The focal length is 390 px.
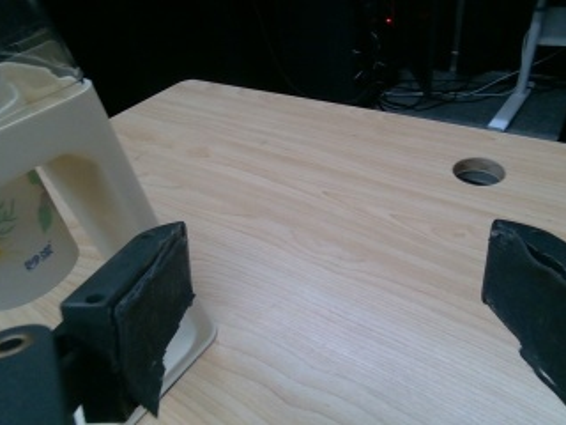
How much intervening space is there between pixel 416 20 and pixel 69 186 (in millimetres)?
2016

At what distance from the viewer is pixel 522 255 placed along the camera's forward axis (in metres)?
0.077

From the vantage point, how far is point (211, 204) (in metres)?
0.412

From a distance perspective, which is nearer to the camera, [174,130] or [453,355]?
[453,355]

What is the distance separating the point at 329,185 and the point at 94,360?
1.161 feet

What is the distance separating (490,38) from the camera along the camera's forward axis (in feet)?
6.285

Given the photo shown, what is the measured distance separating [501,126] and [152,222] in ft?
5.659

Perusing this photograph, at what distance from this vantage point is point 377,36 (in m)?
1.808

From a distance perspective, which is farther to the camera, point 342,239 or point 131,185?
point 342,239

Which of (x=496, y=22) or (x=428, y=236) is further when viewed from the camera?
(x=496, y=22)

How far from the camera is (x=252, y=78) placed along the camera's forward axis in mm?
1643

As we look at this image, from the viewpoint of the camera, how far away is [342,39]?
5.191 feet

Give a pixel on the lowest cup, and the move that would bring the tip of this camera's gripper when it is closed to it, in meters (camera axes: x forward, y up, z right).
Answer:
(2,248), offset (0.067, -0.010, -0.141)

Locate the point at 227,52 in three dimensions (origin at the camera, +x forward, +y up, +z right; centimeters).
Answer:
(149.6, 61.9, -21.2)

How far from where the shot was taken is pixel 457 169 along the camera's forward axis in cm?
39.2

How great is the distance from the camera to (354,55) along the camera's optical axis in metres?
1.657

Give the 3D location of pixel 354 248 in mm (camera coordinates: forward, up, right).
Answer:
(328, -31, 62)

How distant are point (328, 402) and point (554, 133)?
1734 millimetres
